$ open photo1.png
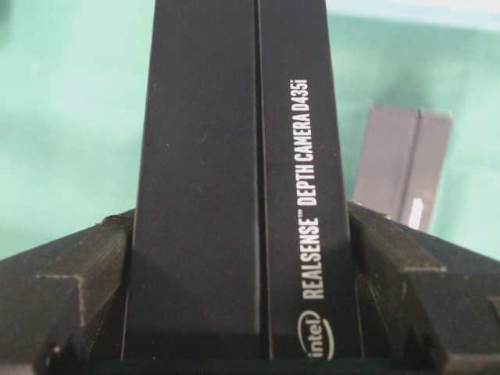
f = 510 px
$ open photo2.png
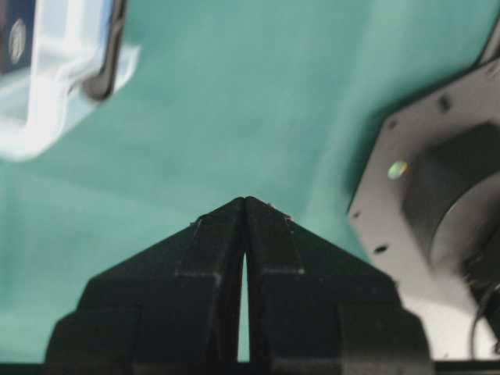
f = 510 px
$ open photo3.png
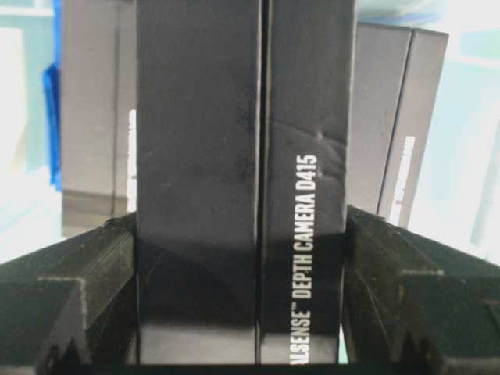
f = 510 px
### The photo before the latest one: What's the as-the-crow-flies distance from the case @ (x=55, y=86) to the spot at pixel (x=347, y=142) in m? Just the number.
0.243

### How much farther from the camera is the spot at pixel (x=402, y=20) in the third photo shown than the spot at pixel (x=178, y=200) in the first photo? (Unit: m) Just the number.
0.195

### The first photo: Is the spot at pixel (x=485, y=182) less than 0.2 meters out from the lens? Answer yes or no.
no

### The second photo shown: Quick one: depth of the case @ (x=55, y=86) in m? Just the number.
0.248

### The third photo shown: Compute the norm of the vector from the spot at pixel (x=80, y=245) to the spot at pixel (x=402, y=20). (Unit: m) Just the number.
0.274

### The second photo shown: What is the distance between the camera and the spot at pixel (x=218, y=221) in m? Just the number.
0.137

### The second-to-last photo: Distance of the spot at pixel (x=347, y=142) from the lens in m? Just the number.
0.415

